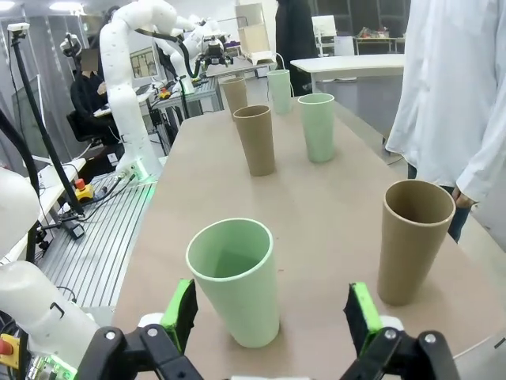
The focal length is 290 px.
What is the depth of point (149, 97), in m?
2.515
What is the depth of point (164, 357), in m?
0.077
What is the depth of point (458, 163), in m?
0.615
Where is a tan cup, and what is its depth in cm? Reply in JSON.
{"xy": [419, 207], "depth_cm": 30.2}
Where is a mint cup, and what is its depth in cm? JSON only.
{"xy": [317, 106], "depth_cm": 62.6}
